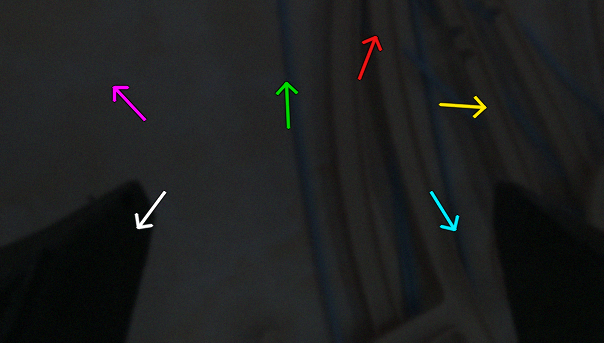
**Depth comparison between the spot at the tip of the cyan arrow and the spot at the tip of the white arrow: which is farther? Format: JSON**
{"result": "spot at the tip of the cyan arrow"}

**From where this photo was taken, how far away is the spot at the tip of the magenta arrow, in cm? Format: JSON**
{"result_cm": 30.5}

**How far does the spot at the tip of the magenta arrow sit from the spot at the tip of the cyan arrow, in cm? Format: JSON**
{"result_cm": 20.1}

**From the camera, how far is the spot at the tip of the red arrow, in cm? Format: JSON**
{"result_cm": 31.8}

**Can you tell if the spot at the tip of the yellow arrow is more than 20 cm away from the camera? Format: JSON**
{"result": true}

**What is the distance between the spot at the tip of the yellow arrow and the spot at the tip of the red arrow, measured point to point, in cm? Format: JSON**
{"result_cm": 7.4}

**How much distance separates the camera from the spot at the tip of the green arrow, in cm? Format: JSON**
{"result_cm": 32.5}

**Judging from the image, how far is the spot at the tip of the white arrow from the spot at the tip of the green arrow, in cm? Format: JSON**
{"result_cm": 19.3}

